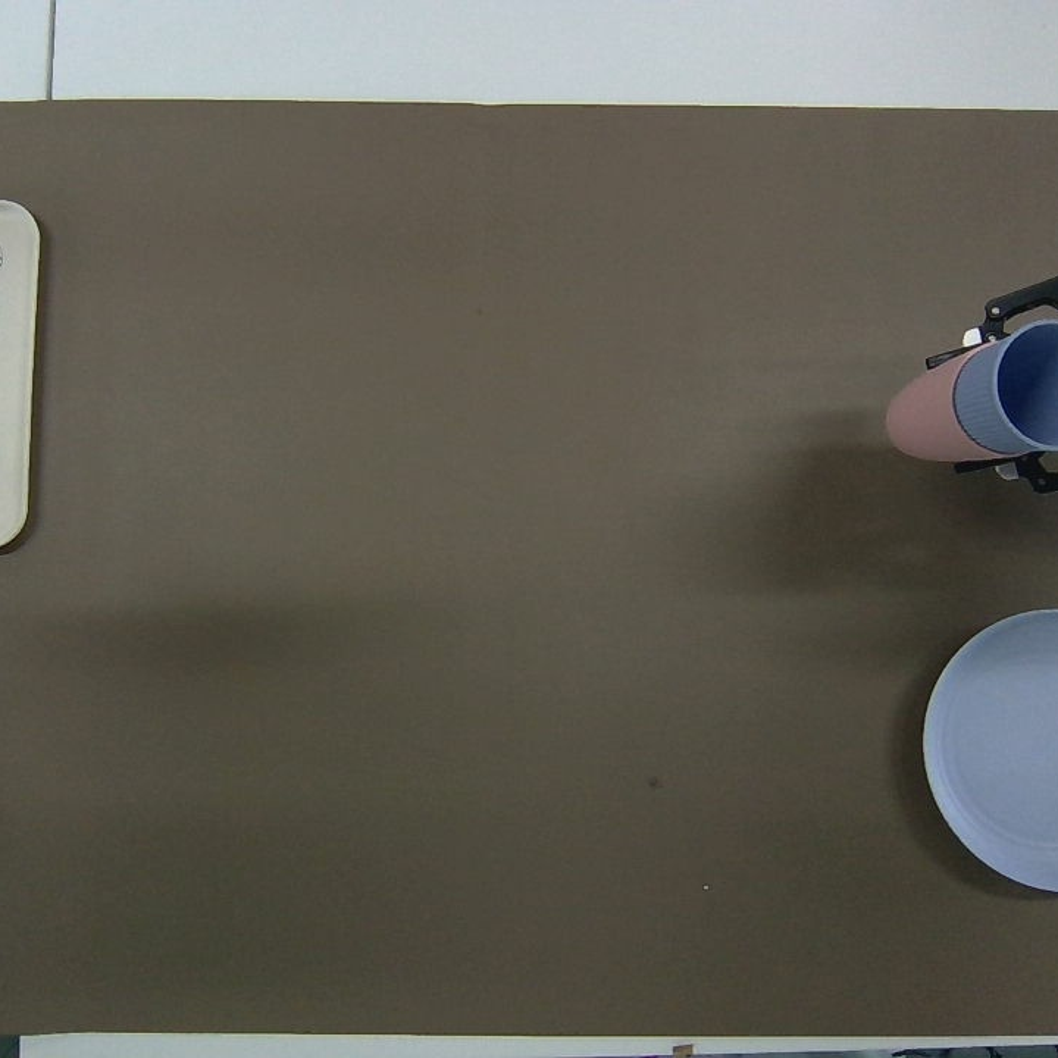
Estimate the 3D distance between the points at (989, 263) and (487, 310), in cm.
44.3
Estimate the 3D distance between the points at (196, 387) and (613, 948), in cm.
58.8
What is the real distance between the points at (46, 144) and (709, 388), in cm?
62.2
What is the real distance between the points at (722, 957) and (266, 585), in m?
0.48
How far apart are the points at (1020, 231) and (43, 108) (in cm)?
87.2
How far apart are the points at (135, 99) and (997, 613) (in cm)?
86.9
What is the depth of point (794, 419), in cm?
87.5
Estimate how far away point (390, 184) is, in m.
0.89
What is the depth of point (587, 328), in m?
0.88
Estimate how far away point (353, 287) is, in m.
0.88
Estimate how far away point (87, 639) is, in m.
0.84
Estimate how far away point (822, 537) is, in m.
0.85
